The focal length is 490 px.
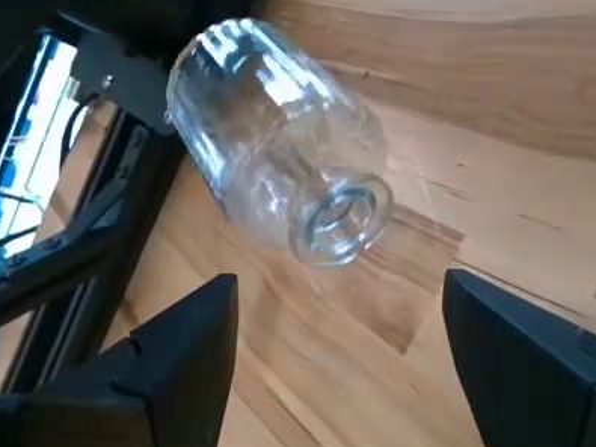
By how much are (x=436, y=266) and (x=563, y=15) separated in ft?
0.283

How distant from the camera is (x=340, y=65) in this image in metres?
0.211

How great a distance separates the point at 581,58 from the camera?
0.141m

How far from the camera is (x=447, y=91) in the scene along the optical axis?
17.1 cm

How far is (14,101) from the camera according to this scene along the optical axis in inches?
21.96

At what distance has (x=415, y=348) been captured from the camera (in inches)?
6.22

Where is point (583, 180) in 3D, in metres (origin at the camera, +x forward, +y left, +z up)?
(0.134, -0.078, 0.012)

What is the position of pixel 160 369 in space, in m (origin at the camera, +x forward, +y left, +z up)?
(0.065, 0.018, -0.019)

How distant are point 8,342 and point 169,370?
42.1 cm

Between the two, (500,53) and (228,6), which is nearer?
(500,53)

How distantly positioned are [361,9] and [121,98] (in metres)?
0.164

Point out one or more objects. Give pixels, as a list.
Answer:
- tipped-over clear vase [275,141]

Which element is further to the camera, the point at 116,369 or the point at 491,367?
the point at 491,367

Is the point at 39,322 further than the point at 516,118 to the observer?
Yes

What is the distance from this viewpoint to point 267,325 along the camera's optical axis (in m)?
0.207

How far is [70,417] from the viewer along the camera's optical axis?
0.042 m

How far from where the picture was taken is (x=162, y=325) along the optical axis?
0.256ft

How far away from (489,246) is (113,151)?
24.4 cm
